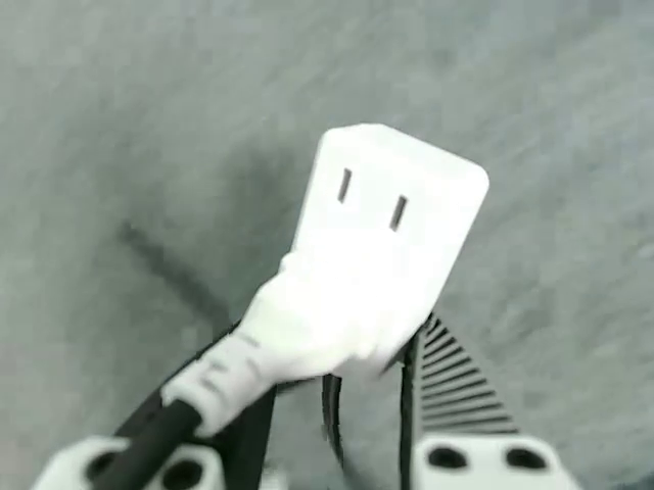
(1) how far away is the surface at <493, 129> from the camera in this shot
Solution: Looks like 15.5 cm.
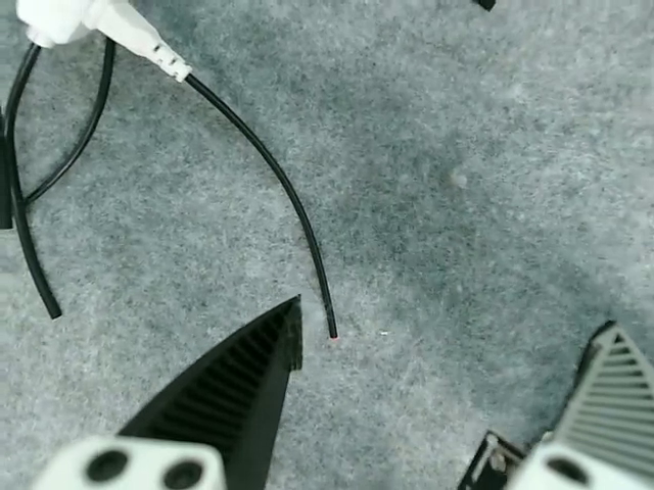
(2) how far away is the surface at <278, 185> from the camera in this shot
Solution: Looks like 19.7 cm.
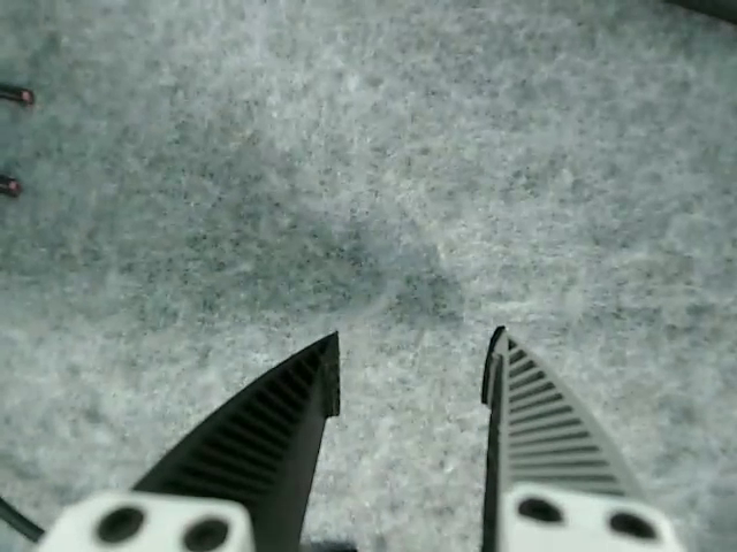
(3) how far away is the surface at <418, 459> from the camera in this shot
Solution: Looks like 14.3 cm.
